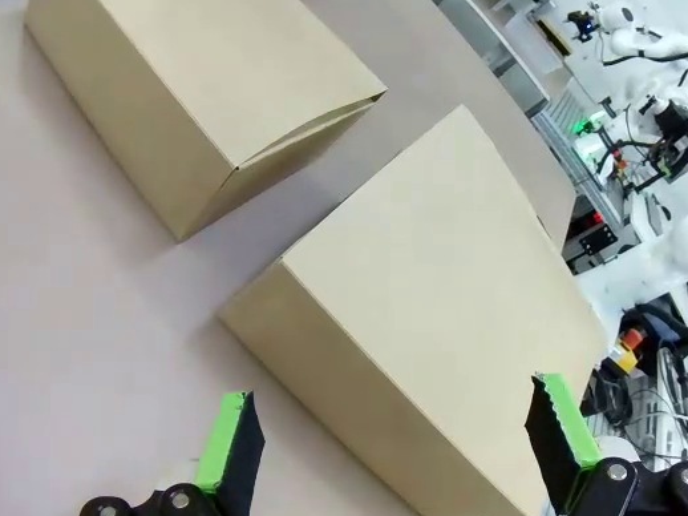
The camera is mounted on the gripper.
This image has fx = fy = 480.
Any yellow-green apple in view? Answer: no
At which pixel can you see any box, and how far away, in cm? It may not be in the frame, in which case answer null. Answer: [436, 291], 31.1 cm
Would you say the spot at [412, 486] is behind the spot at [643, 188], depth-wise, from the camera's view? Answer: no
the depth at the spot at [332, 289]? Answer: 26.2 cm
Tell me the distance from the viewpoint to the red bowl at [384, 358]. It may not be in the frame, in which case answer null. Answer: null
